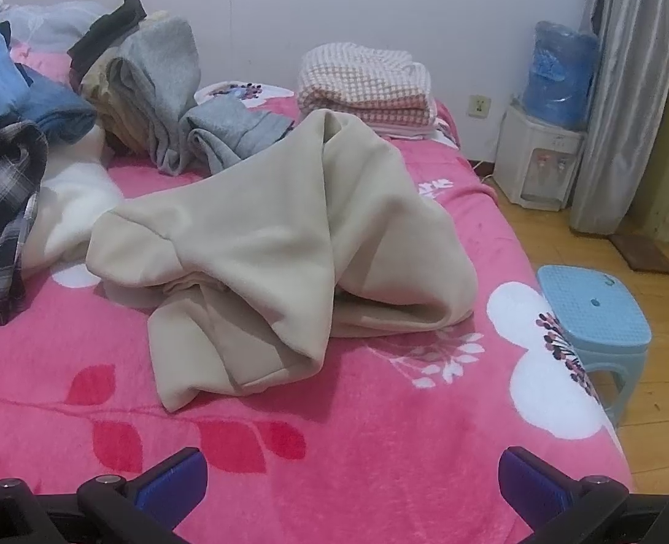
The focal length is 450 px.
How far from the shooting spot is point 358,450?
30.7 centimetres

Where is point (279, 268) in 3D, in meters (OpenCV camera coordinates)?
(-0.039, -0.003, 0.324)

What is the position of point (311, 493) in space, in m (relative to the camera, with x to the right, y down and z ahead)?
(-0.016, 0.147, 0.278)

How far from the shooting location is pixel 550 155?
1.61 meters

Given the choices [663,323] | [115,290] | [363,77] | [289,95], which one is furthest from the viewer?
[663,323]

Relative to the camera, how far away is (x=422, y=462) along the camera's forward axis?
29.8 centimetres

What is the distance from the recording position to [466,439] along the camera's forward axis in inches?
12.31

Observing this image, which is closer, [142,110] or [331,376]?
[331,376]

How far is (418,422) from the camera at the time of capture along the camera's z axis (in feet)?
1.07

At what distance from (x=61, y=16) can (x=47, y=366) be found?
2.388 ft

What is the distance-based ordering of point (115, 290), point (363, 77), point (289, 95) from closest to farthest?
1. point (115, 290)
2. point (363, 77)
3. point (289, 95)

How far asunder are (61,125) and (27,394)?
36.4cm

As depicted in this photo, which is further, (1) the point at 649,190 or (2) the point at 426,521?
(1) the point at 649,190

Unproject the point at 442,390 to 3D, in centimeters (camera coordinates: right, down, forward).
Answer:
(8.7, 9.4, 35.1)

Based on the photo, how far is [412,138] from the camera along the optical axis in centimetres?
77.8

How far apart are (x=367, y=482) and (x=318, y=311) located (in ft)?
0.40

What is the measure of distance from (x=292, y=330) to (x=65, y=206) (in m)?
0.36

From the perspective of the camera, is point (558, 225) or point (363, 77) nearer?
point (363, 77)

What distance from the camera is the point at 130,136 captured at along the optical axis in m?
0.67

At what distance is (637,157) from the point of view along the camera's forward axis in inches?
53.34

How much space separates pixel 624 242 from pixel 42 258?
1.84 metres

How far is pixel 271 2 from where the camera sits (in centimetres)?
149.1
